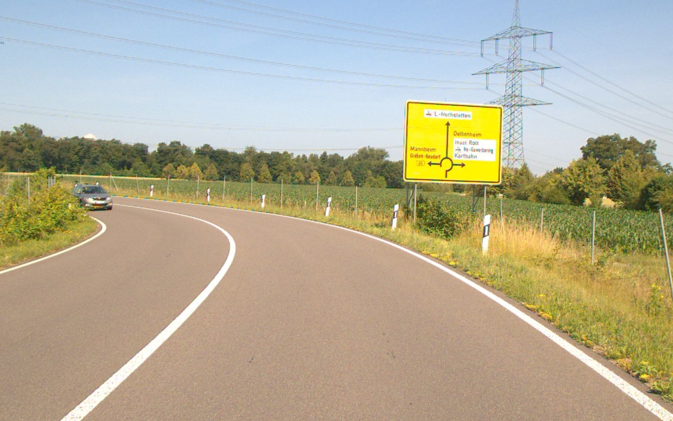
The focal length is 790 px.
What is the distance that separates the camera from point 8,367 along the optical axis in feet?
23.5

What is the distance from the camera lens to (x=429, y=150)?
2671 centimetres

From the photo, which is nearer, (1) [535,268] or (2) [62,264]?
(1) [535,268]

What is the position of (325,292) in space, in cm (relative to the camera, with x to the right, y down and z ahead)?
(-15, 117, 1185)

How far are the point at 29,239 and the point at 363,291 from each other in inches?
577

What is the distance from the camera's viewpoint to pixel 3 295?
12.2 meters

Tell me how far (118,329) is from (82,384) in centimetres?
256

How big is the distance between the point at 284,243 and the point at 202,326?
42.1 ft

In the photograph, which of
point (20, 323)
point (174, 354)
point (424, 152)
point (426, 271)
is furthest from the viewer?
point (424, 152)

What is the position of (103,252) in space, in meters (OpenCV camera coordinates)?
(-5.85, 1.01, 20.24)

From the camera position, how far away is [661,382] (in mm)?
5953

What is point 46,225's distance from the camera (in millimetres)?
23279

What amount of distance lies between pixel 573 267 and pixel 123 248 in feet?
37.6

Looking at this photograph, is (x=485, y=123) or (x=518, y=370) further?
(x=485, y=123)

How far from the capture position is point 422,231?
22011mm

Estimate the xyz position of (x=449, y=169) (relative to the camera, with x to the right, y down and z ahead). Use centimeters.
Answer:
(388, -136, 2685)

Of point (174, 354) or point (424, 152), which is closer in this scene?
point (174, 354)

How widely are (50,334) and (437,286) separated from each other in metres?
6.02

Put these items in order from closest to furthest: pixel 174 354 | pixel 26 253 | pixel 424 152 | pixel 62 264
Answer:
pixel 174 354
pixel 62 264
pixel 26 253
pixel 424 152

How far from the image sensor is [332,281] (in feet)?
43.6

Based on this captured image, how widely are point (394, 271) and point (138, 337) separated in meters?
7.14

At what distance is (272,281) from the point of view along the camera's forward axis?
13430 mm

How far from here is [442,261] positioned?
16.7 meters
